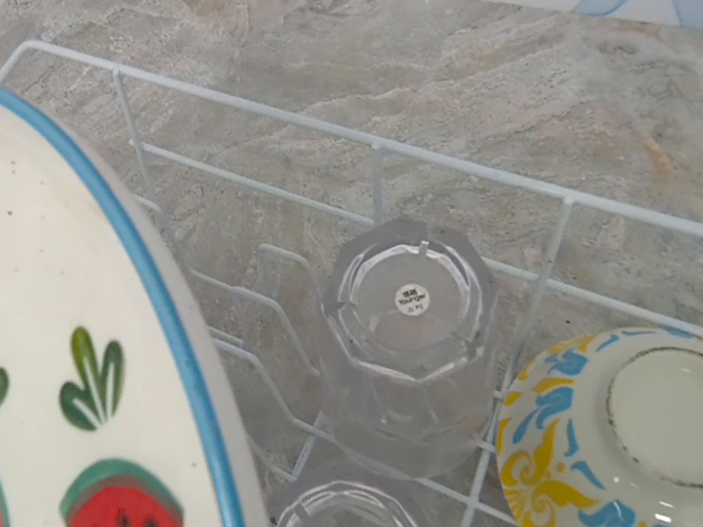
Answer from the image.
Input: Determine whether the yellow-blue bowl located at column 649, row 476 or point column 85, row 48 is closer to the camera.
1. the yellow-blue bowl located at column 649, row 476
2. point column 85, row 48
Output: 1
